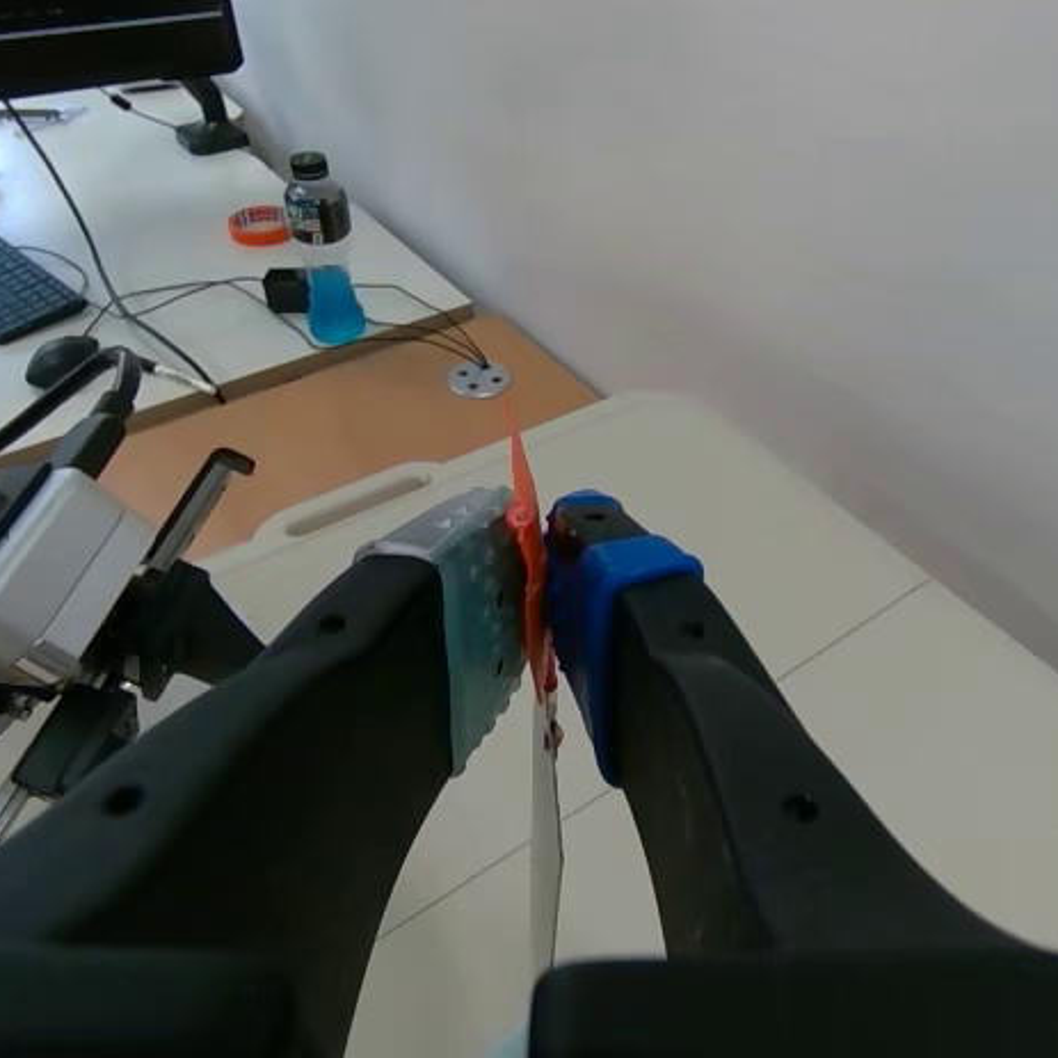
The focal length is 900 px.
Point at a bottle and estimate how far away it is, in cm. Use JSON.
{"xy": [321, 222], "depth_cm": 99.4}
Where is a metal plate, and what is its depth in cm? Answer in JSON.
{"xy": [471, 382], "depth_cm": 107.3}
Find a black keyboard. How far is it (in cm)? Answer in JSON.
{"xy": [5, 293], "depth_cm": 110.7}
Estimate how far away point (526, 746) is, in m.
0.478
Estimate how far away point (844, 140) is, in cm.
66.4
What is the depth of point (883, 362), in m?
0.720
